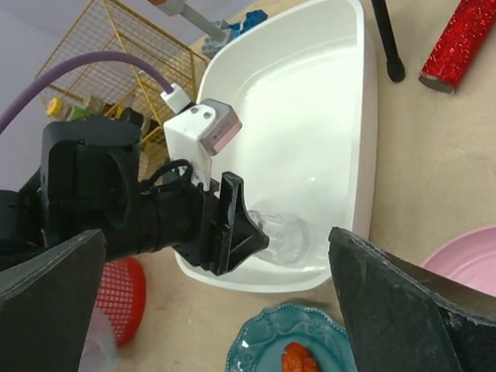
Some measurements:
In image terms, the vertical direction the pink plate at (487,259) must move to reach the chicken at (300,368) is down.
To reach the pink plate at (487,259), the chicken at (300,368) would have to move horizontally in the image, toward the right.
